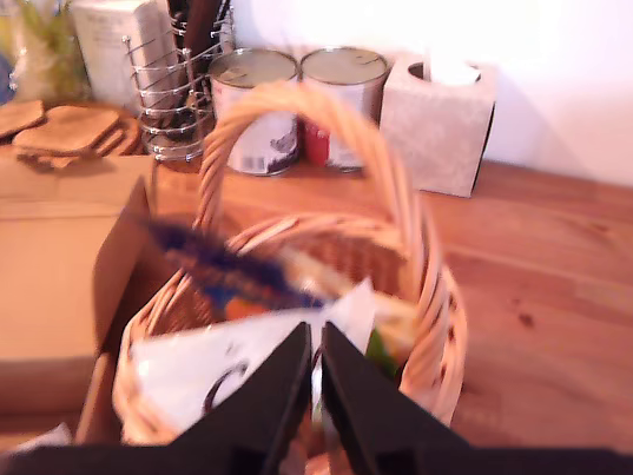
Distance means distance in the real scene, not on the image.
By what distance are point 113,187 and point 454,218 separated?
1.207ft

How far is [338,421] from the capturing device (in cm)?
10.1

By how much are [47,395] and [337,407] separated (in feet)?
1.170

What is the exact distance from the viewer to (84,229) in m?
0.519

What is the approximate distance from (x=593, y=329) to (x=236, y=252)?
1.096 ft

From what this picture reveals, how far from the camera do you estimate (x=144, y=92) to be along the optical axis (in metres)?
0.675

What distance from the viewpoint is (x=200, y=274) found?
31.0 centimetres

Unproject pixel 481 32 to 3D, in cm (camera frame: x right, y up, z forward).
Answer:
(18.1, 22.6, 58.8)

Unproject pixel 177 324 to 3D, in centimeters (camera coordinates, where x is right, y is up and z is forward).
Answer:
(-8.5, -5.3, 32.7)

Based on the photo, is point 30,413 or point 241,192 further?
point 241,192

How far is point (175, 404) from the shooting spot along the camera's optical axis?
0.849 feet

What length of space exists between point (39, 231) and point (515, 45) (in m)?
0.532

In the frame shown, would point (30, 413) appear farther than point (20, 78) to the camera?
No

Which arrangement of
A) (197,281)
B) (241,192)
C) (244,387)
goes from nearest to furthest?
(244,387) < (197,281) < (241,192)

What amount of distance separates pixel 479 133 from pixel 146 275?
37.1 centimetres

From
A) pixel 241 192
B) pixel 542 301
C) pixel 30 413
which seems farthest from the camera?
pixel 241 192

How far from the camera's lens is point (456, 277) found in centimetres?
52.1

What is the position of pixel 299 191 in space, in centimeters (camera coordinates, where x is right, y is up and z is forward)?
(-2.0, 5.5, 63.3)

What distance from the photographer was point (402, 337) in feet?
1.049

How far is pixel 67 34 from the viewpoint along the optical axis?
0.668 m

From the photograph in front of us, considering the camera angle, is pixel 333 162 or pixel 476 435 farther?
pixel 333 162

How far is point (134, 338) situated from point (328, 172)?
416mm

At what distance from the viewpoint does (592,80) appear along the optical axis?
58.0 centimetres
